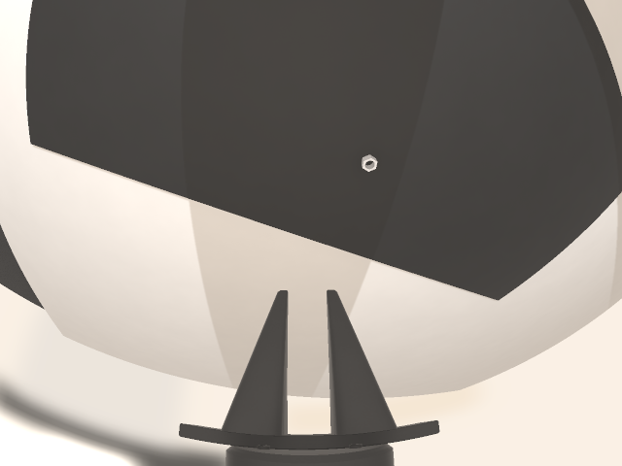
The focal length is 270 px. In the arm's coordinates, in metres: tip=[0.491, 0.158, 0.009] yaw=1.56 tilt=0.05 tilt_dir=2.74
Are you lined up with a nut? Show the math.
Nut: at (370, 166)
Spot straight below the gripper: (304, 188)
Error right in the picture ≈ 0.047 m
Error up in the picture ≈ 0.021 m
Picture right, in the arm's axes = (cos(yaw), sin(yaw)) = (cos(1.56), sin(1.56)) = (0.011, 1.000)
Picture up, in the arm's axes = (-sin(yaw), cos(yaw)) = (-1.000, 0.011)
Move = error right × picture right + error up × picture up = 0.047 × (0.011, 1.000) + 0.021 × (-1.000, 0.011) = (-0.020, 0.047) m
Target = tip + move = (0.491, 0.158) + (-0.020, 0.047) = (0.471, 0.205) m
Length of the move = √((-0.020)² + 0.047²) = 0.051 m
Lined up (within 0.02 m)? 0.051 ≥ 0.02, so no
